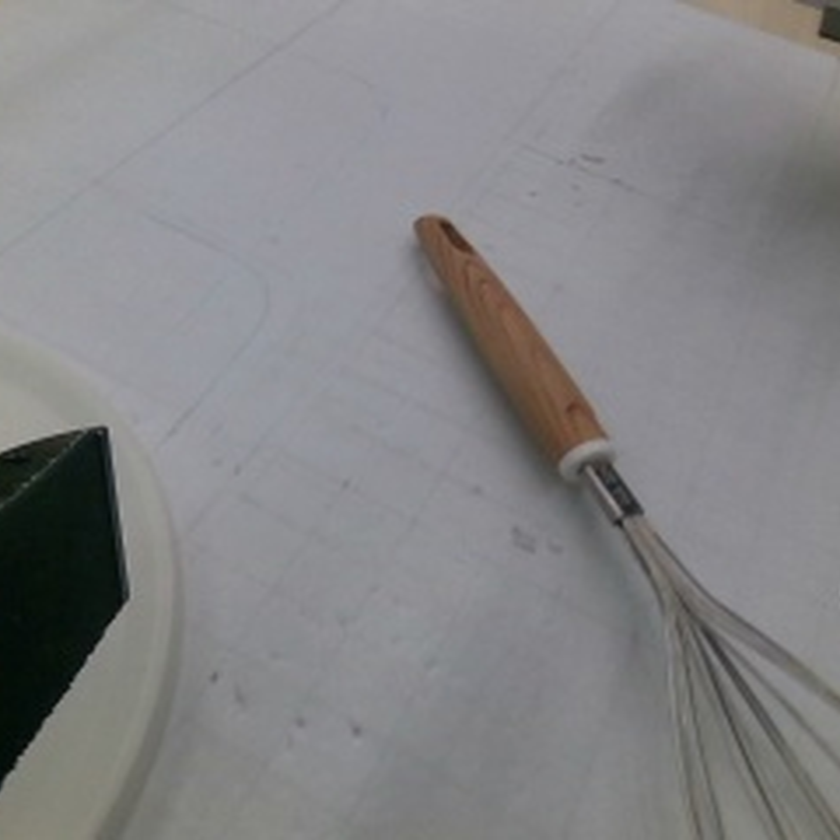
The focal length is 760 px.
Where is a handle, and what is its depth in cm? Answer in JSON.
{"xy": [554, 411], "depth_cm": 23.1}
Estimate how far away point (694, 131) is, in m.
0.376
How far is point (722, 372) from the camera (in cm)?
27.8
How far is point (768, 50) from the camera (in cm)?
43.6
